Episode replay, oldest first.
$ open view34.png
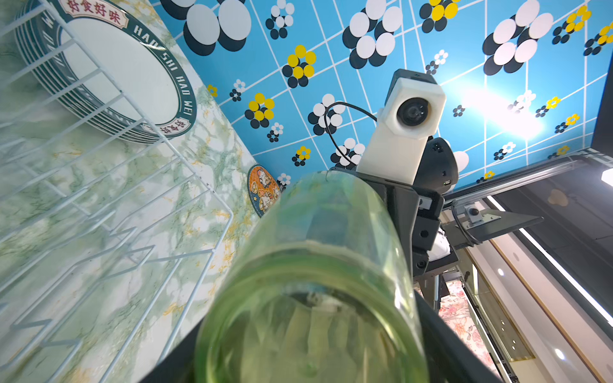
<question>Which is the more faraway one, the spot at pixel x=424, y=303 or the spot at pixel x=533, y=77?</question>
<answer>the spot at pixel x=533, y=77</answer>
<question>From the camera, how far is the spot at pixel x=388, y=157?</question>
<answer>17.2 centimetres</answer>
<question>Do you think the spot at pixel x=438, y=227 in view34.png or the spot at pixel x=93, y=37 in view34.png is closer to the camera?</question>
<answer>the spot at pixel x=438, y=227 in view34.png</answer>
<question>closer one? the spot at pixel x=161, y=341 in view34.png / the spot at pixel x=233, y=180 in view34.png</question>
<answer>the spot at pixel x=161, y=341 in view34.png</answer>
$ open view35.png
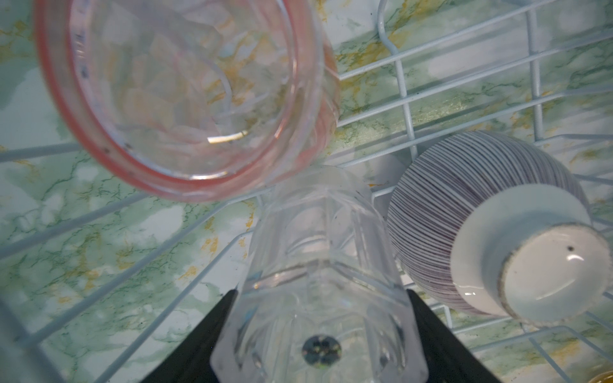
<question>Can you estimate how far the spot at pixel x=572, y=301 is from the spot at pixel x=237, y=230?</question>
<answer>20.5 centimetres</answer>
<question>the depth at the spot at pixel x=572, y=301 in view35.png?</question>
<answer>10.0 centimetres</answer>
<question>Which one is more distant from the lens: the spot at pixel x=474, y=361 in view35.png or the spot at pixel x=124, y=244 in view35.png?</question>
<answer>the spot at pixel x=124, y=244 in view35.png</answer>
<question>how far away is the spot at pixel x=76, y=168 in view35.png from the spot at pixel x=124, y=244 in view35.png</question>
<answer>6.6 centimetres</answer>
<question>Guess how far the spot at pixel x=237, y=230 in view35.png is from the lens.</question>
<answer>18.1 centimetres</answer>
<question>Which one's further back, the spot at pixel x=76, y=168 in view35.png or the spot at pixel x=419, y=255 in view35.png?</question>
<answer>the spot at pixel x=76, y=168 in view35.png</answer>
